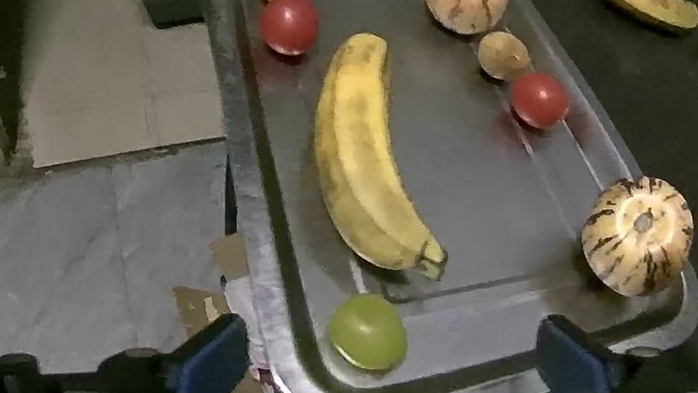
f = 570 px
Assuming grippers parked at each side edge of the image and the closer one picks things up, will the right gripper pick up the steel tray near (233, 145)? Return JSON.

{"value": "no"}

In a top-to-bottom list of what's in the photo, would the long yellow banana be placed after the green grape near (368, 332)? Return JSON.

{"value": "no"}

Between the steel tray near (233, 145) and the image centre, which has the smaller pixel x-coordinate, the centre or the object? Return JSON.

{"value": "the object"}

